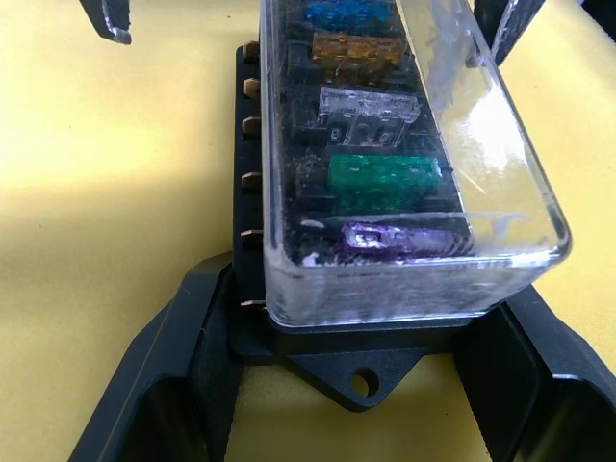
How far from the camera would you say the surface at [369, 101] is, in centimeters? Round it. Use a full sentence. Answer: The surface at [369, 101] lies at roughly 7 cm from the camera.
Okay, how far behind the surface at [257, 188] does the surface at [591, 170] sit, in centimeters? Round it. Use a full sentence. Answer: From the camera, the surface at [591, 170] is more distant than the surface at [257, 188] by 4 cm.
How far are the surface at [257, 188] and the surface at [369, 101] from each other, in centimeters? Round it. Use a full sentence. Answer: The 3D distance between the surface at [257, 188] and the surface at [369, 101] comes to 3 cm.
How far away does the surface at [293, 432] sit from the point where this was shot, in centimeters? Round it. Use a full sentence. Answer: The surface at [293, 432] appears at a camera distance of 8 cm.
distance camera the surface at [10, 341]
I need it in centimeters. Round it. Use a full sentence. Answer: The surface at [10, 341] is at a depth of 8 cm.
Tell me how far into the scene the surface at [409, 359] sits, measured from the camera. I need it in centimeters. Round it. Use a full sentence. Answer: From the viewpoint of this photo, the surface at [409, 359] is 8 cm away.
